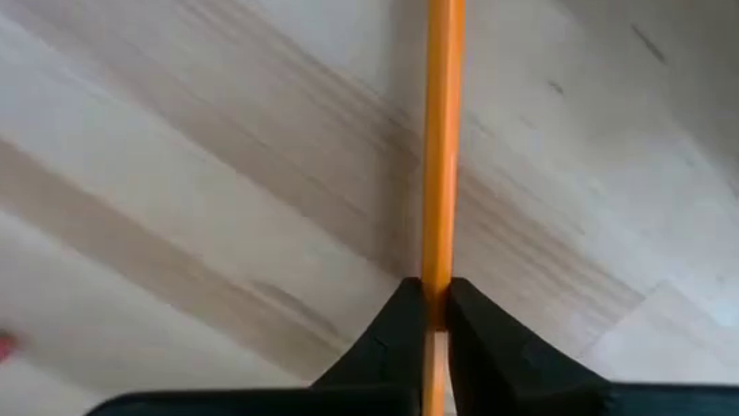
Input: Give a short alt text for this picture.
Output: Gripper holding an orange pencil-like stick
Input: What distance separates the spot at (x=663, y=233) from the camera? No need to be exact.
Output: The spot at (x=663, y=233) sits about 4 inches away.
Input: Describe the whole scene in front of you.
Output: My two dark gripper fingers reach in from the bottom and meet around a slim orange rod that resembles a pencil. Behind it is a light wood-grain surface with darker diagonal bands and soft shadows. A small bit of something red is just visible at the left edge.
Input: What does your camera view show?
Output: It shows a thin orange stick, which looks like a pencil, held between two black gripper fingers above a pale wooden surface.
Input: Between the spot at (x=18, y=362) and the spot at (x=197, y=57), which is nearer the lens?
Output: The spot at (x=197, y=57) is closer to the camera.
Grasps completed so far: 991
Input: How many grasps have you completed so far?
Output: 991 grasps
